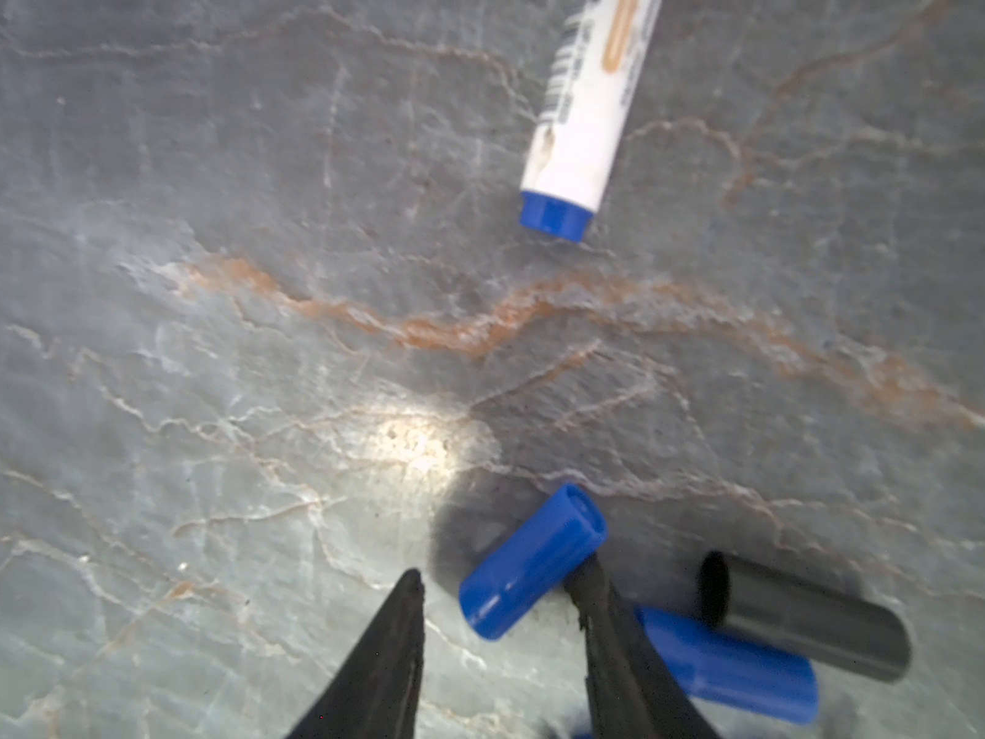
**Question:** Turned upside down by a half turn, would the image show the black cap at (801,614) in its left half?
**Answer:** yes

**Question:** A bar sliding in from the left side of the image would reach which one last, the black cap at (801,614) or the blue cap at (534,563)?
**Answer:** the black cap

